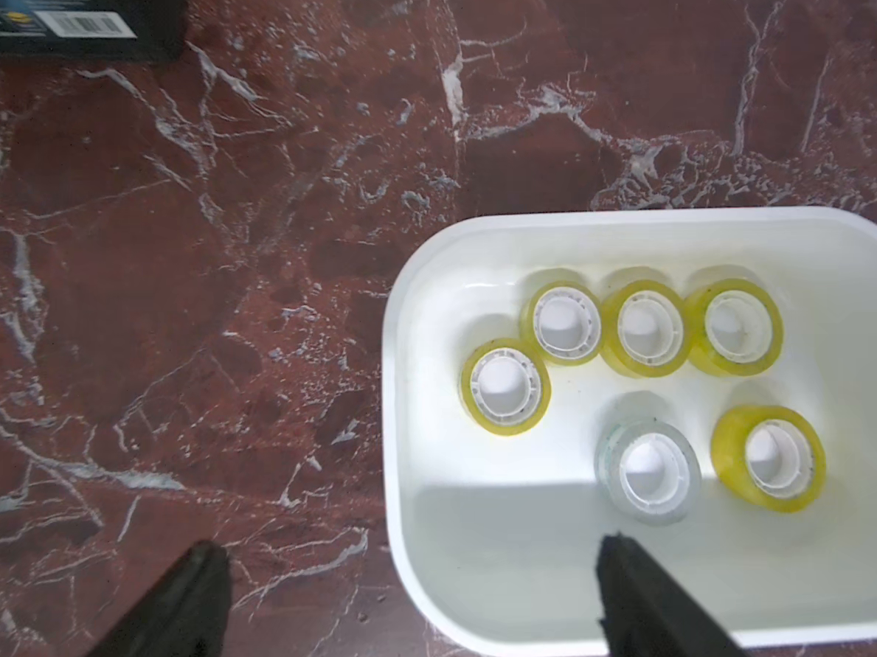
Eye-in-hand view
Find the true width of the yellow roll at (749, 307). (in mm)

49

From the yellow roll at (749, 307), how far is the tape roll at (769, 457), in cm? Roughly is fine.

8

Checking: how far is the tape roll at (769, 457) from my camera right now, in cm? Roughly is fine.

27

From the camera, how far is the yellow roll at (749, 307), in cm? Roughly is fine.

27

